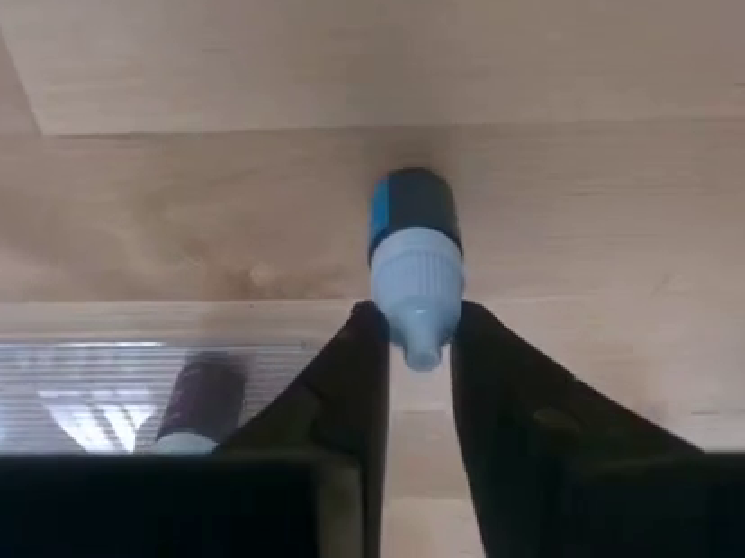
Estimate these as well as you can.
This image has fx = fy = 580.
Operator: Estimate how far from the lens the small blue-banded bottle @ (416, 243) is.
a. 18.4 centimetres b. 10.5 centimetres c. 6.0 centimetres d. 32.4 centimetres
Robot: b
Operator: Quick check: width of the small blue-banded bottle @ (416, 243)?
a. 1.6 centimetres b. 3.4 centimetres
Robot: a
